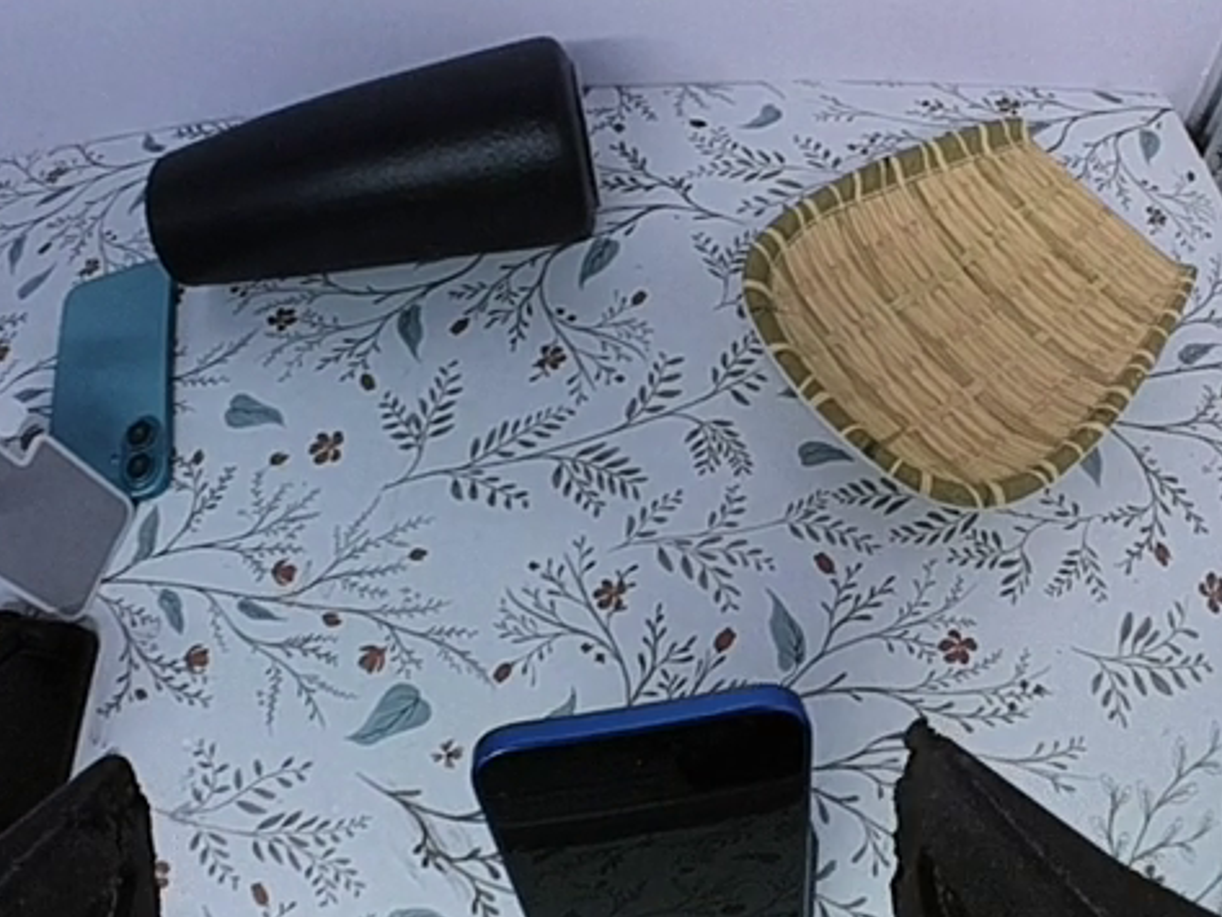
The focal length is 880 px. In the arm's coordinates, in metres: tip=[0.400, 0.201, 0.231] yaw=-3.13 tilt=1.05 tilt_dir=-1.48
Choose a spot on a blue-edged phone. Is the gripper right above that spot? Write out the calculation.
Blue-edged phone: at (649, 827)
Spot straight below the gripper: (588, 846)
Error right in the picture ≈ 0.013 m
Error up in the picture ≈ 0.003 m
Picture right, in the arm's axes = (cos(yaw), sin(yaw)) = (cos(-3.13), sin(-3.13)) = (-1.000, -0.012)
Picture up, in the arm's axes = (-sin(yaw), cos(yaw)) = (0.012, -1.000)
Move = error right × picture right + error up × picture up = 0.013 × (-1.000, -0.012) + 0.003 × (0.012, -1.000) = (-0.013, -0.003) m
Target = tip + move = (0.400, 0.201) + (-0.013, -0.003) = (0.387, 0.198) m
Distance to move = √((-0.013)² + (-0.003)²) = 0.013 m
Lined up (within 0.02 m)? 0.013 < 0.02, so yes
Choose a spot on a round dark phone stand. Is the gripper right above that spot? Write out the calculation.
Round dark phone stand: at (11, 685)
Spot straight below the gripper: (588, 846)
Error right in the picture ≈ -0.260 m
Error up in the picture ≈ 0.063 m
Picture right, in the arm's axes = (cos(yaw), sin(yaw)) = (cos(-3.13), sin(-3.13)) = (-1.000, -0.012)
Picture up, in the arm's axes = (-sin(yaw), cos(yaw)) = (0.012, -1.000)
Move = error right × picture right + error up × picture up = -0.260 × (-1.000, -0.012) + 0.063 × (0.012, -1.000) = (0.261, -0.060) m
Target = tip + move = (0.400, 0.201) + (0.261, -0.060) = (0.661, 0.141) m
Distance to move = √(0.261² + (-0.060)²) = 0.268 m
Lined up (within 0.02 m)? 0.268 ≥ 0.02, so no
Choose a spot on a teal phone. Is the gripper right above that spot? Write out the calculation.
Teal phone: at (109, 409)
Spot straight below the gripper: (588, 846)
Error right in the picture ≈ -0.235 m
Error up in the picture ≈ 0.205 m
Picture right, in the arm's axes = (cos(yaw), sin(yaw)) = (cos(-3.13), sin(-3.13)) = (-1.000, -0.012)
Picture up, in the arm's axes = (-sin(yaw), cos(yaw)) = (0.012, -1.000)
Move = error right × picture right + error up × picture up = -0.235 × (-1.000, -0.012) + 0.205 × (0.012, -1.000) = (0.237, -0.202) m
Target = tip + move = (0.400, 0.201) + (0.237, -0.202) = (0.637, -0.001) m
Distance to move = √(0.237² + (-0.202)²) = 0.311 m
Lined up (within 0.02 m)? 0.311 ≥ 0.02, so no
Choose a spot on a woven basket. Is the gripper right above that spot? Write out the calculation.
Woven basket: at (954, 300)
Spot straight below the gripper: (588, 846)
Error right in the picture ≈ 0.175 m
Error up in the picture ≈ 0.219 m
Picture right, in the arm's axes = (cos(yaw), sin(yaw)) = (cos(-3.13), sin(-3.13)) = (-1.000, -0.012)
Picture up, in the arm's axes = (-sin(yaw), cos(yaw)) = (0.012, -1.000)
Move = error right × picture right + error up × picture up = 0.175 × (-1.000, -0.012) + 0.219 × (0.012, -1.000) = (-0.172, -0.221) m
Target = tip + move = (0.400, 0.201) + (-0.172, -0.221) = (0.228, -0.020) m
Distance to move = √((-0.172)² + (-0.221)²) = 0.280 m
Lined up (within 0.02 m)? 0.280 ≥ 0.02, so no
